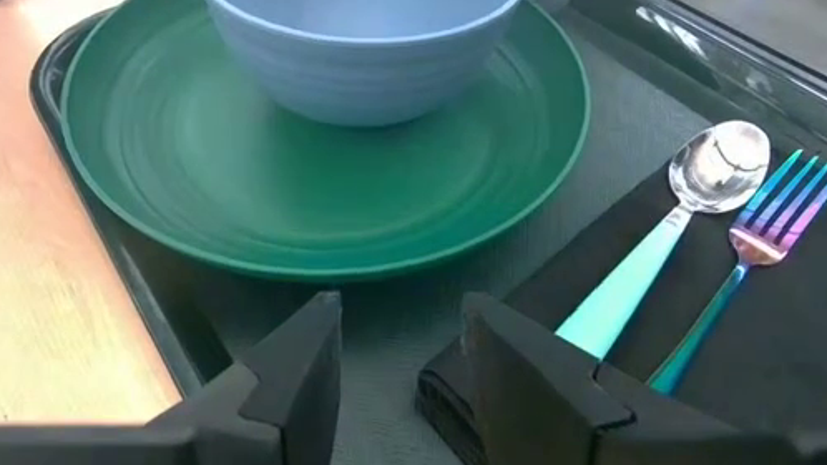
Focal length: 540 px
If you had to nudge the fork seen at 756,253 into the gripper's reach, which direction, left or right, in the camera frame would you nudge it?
Left.
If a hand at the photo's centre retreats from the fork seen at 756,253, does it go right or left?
Left.
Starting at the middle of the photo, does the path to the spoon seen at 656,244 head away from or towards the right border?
Towards.
